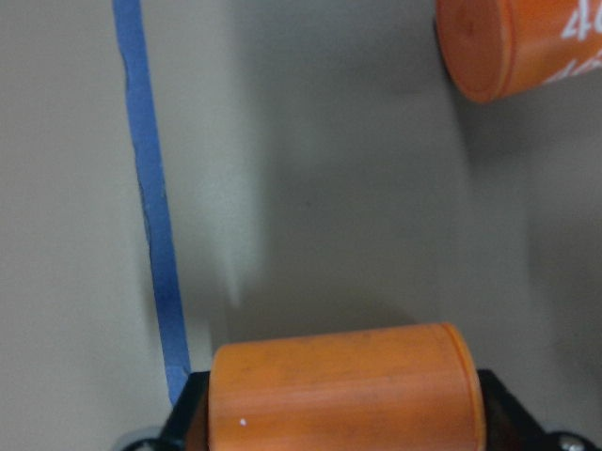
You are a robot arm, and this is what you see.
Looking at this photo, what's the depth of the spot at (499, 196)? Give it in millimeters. 161
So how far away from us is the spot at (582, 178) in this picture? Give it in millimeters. 160
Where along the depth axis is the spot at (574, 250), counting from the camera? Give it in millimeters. 163
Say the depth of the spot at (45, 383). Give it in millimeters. 172
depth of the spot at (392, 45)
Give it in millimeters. 156
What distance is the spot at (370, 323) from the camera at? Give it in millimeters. 168
